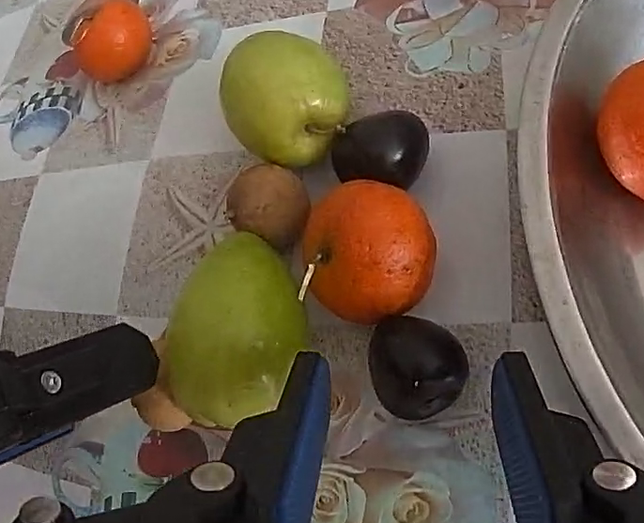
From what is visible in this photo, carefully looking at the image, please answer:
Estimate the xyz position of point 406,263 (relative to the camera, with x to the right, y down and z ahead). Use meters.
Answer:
(0.020, 0.001, 0.138)

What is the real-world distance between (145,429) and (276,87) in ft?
0.375

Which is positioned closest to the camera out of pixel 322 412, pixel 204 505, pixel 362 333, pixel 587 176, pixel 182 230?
pixel 204 505

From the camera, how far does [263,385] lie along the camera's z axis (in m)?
0.141

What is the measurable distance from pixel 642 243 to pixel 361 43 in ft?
0.398

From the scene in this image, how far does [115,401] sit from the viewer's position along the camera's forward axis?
137 millimetres

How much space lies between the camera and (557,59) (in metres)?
0.135

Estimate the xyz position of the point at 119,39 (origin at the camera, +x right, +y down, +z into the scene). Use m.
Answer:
(-0.087, -0.090, 0.218)

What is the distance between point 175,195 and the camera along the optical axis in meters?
0.205

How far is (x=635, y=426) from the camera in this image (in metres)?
0.102

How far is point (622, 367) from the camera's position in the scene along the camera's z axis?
11.6 centimetres

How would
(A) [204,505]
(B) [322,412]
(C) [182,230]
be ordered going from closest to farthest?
(A) [204,505]
(B) [322,412]
(C) [182,230]

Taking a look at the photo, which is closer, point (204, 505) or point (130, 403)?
point (204, 505)

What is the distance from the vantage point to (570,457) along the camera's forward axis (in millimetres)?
81

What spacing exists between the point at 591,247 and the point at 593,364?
0.036 m

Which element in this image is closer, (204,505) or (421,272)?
(204,505)

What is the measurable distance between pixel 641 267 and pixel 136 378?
0.449 ft

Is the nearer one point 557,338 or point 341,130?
point 557,338

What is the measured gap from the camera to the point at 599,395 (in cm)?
10.7

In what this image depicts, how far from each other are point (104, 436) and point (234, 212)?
8.9 centimetres

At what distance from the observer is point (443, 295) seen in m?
0.159

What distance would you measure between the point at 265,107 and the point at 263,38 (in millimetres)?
27

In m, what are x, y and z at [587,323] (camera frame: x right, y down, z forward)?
(0.056, 0.014, 0.113)
